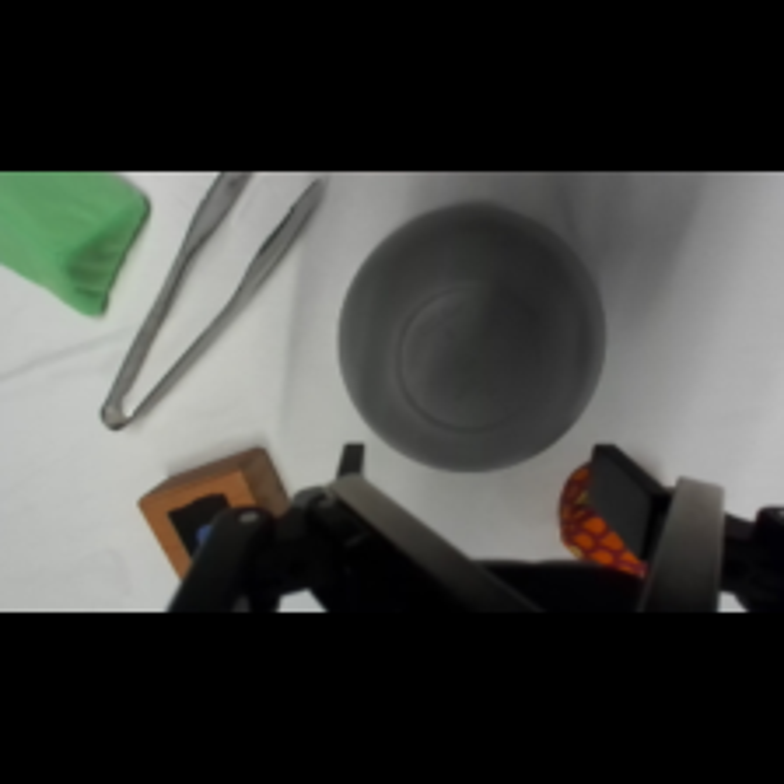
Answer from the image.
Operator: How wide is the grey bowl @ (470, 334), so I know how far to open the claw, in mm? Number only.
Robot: 148
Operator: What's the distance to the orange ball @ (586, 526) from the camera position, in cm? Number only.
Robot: 26.5
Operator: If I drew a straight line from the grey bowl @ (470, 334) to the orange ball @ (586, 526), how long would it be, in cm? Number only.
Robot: 14.5
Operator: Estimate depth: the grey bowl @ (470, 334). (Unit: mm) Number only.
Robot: 227
